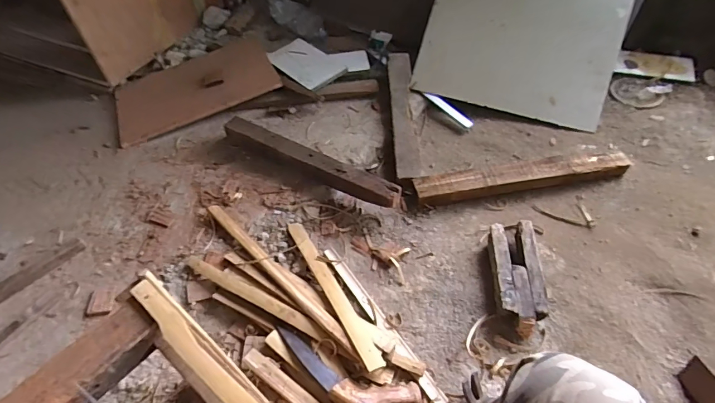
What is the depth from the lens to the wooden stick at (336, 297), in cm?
84.8
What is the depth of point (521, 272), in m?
0.838
